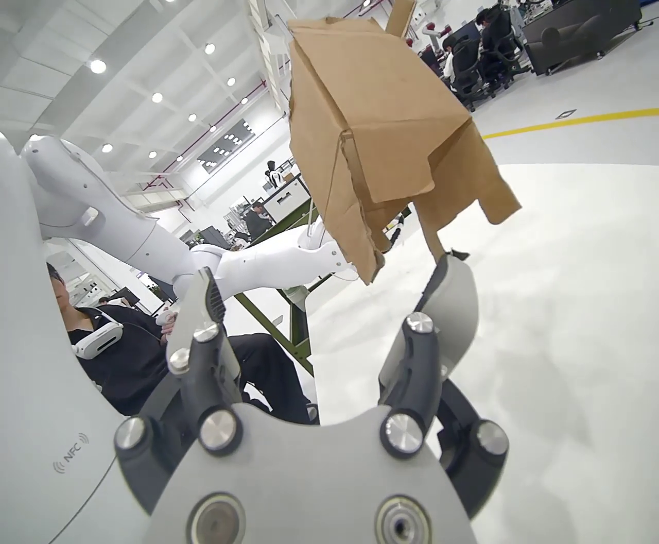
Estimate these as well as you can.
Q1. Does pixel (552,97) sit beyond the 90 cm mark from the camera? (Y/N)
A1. Y

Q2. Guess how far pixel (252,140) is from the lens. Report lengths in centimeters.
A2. Roughly 595.7 cm.

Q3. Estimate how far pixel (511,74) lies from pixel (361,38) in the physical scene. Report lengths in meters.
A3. Close to 5.367 m.

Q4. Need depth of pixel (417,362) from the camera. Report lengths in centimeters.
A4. Estimated at 7.2 cm.

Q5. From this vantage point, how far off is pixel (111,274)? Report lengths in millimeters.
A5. It's 4252 mm away.

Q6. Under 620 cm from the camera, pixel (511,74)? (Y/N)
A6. Y

